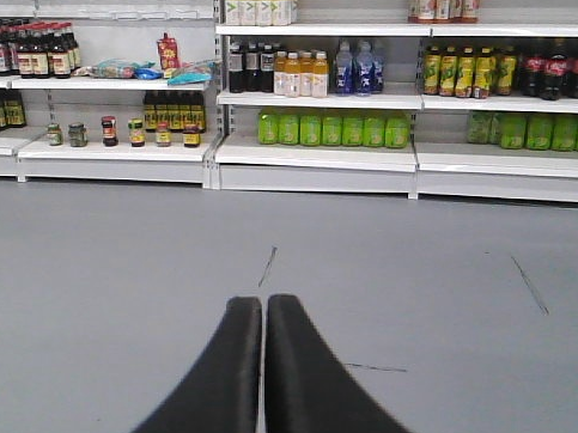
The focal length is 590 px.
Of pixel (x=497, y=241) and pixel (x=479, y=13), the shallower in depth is pixel (x=497, y=241).
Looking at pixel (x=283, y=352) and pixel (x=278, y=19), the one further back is pixel (x=278, y=19).
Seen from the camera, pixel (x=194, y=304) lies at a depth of 1.79 meters.
